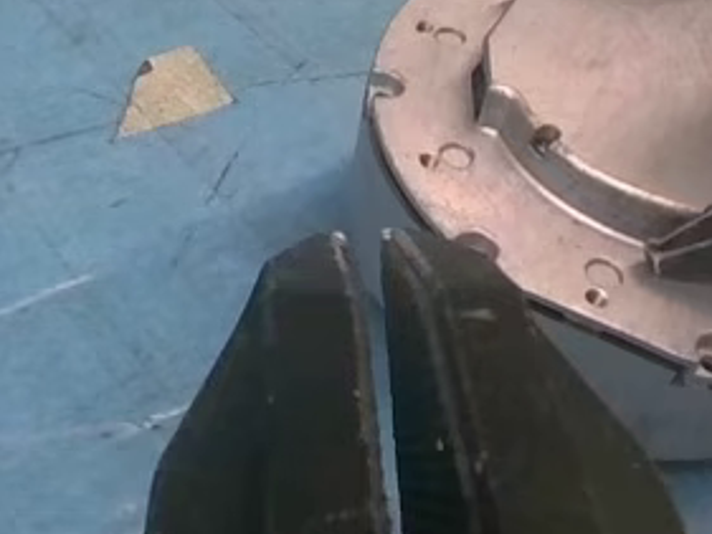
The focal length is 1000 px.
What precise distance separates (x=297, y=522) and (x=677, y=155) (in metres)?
0.11

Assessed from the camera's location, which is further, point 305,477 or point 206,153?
point 206,153

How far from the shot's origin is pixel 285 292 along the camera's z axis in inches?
3.35

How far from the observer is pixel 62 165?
193mm

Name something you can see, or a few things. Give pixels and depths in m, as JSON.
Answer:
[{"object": "small tan scrap", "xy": [178, 89], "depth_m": 0.218}, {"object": "round grey metal motor housing", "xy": [642, 196], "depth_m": 0.147}]

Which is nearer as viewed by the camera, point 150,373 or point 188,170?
point 150,373

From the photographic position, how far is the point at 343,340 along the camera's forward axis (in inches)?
3.12

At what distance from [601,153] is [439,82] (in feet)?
0.10

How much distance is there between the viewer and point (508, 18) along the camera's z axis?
0.17 meters

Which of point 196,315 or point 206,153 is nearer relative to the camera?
point 196,315

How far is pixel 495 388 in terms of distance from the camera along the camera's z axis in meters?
0.07

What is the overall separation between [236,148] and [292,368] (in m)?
0.14

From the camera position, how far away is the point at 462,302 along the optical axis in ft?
0.27

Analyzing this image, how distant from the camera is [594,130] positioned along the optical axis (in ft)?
0.50

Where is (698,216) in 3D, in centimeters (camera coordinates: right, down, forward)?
(4.8, -0.7, 14.6)

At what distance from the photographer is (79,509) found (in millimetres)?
139

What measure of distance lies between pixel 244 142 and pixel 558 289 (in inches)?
3.41

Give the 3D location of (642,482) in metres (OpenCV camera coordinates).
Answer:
(0.019, 0.014, 0.069)
